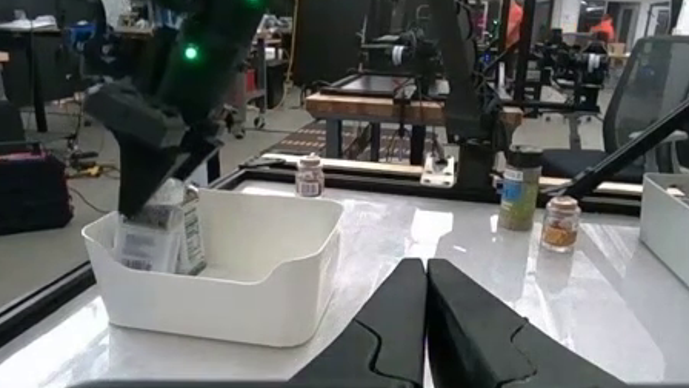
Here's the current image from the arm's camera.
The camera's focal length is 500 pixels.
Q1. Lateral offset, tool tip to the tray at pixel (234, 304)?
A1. It comes to 12.2cm left.

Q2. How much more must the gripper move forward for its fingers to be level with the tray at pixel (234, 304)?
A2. Approx. 22.5cm.

